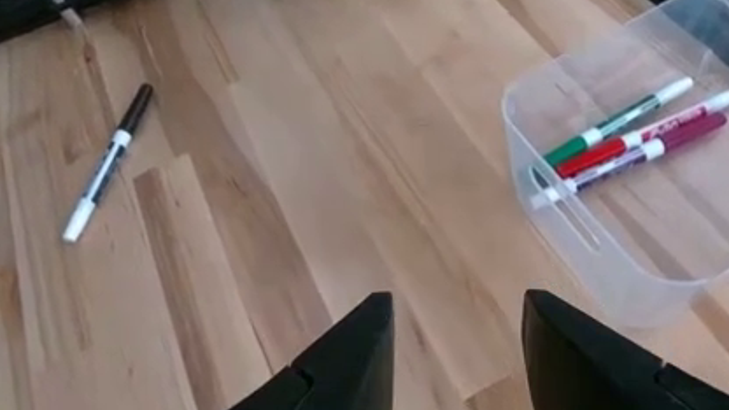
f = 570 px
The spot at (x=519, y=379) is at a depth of 29.5 centimetres.
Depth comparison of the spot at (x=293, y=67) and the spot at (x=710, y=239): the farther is the spot at (x=293, y=67).
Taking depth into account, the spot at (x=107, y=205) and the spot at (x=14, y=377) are 12.3 centimetres apart.
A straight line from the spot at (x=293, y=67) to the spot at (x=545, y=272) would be 25.5 centimetres long.
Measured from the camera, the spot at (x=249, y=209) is 39.0 centimetres away.
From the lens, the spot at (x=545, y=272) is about 32.4 centimetres away.
